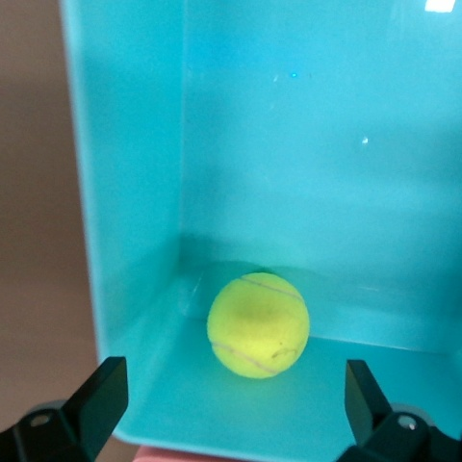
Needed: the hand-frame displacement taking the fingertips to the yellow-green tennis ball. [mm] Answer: 8 mm to the right, 8 mm up, 44 mm forward.
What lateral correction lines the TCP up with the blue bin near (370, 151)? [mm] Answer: 74 mm to the right.
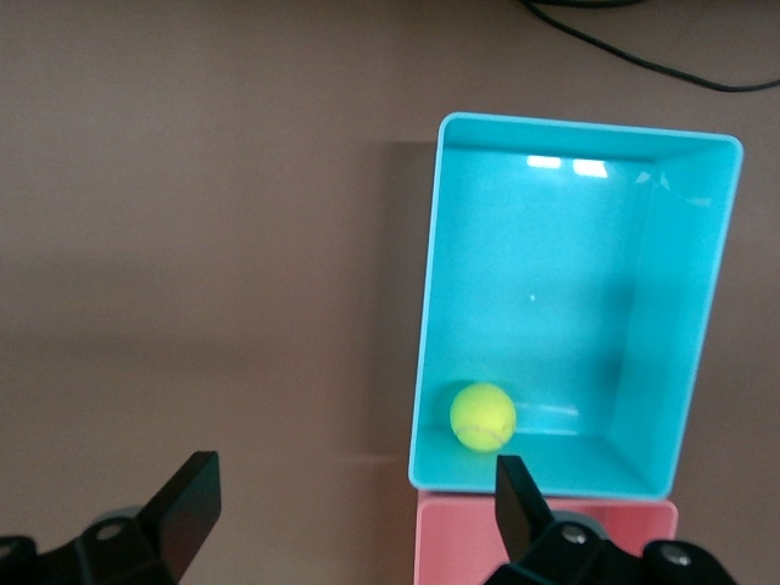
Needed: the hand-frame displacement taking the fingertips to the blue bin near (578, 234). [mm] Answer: 203 mm to the right, 83 mm up, 328 mm forward.
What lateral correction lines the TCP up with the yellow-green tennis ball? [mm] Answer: 100 mm to the right.
